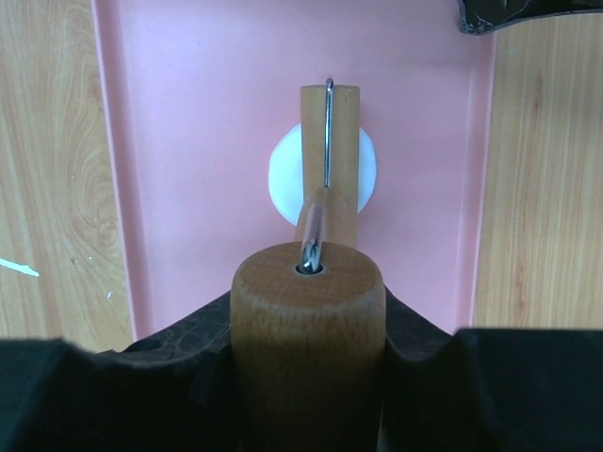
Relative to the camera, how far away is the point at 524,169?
26.7 centimetres

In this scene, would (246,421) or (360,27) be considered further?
(360,27)

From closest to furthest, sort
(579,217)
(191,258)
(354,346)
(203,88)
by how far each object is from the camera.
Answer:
1. (354,346)
2. (203,88)
3. (191,258)
4. (579,217)

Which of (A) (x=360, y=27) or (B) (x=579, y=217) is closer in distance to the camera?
(A) (x=360, y=27)

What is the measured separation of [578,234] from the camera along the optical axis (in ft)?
0.93

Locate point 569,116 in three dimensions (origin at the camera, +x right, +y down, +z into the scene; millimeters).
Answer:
(184, -75, 262)

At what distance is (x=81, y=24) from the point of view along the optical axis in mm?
218

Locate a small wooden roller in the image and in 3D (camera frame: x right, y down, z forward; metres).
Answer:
(342,160), at (0.023, -0.036, 0.219)

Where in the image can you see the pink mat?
(201, 114)

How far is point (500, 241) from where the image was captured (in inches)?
10.94

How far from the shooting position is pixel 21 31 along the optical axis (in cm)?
21.6

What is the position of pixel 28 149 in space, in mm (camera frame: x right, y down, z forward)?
(-148, -42, 229)

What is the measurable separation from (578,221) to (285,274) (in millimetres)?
279

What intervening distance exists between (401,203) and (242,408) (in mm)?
190

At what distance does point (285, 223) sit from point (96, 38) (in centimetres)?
14.3

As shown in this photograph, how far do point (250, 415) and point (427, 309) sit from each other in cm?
21.1

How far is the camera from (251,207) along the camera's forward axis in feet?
0.82

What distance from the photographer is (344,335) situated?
0.09m

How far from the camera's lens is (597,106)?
26.3cm
